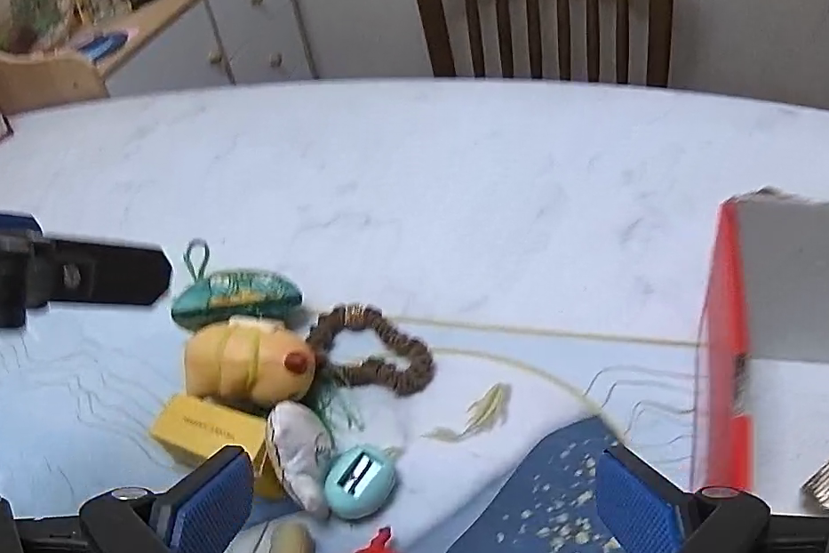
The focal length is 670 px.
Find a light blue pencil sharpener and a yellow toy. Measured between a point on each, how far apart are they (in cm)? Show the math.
Light blue pencil sharpener: pixel (360, 481), depth ≈ 31.6 cm
Yellow toy: pixel (236, 361), depth ≈ 34.8 cm
Difference in the image plane ≈ 8.9 cm
Depth difference = 34.8 − 31.6 = 3.2 cm
Distance = √(difference in the image plane² + depth difference²) = √(8.9² + 3.2²) = 9.5 cm
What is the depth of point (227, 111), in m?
0.659
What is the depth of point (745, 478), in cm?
19.0
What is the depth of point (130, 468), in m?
0.362
